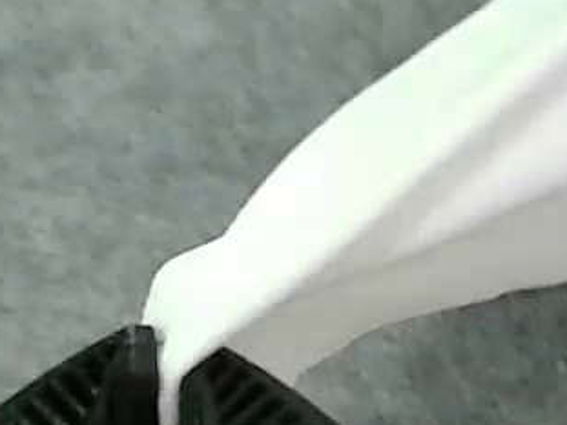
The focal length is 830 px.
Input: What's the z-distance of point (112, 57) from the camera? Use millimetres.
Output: 214 mm.
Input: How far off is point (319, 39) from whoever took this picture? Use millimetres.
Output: 220 mm.
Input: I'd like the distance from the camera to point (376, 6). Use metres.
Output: 0.221 m.
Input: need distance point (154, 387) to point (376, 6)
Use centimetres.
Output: 13.6 cm.
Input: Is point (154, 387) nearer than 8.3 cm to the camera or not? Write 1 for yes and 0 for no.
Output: 0
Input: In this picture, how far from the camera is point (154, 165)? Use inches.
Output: 8.5 in.
